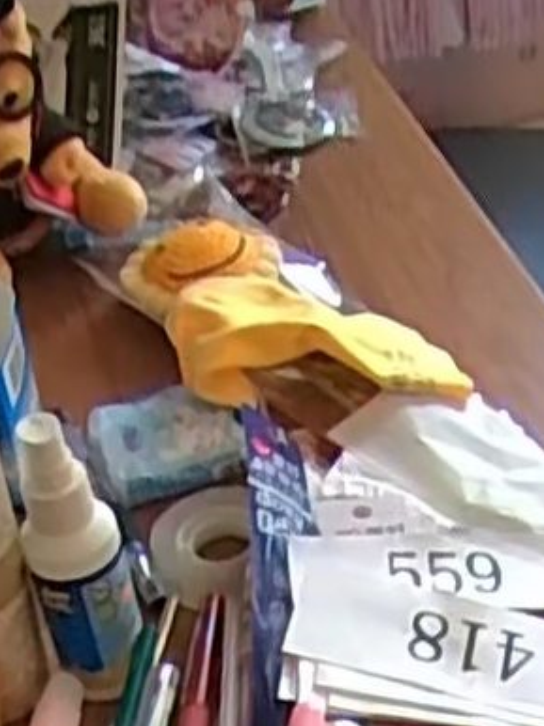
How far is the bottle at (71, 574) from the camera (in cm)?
46.0
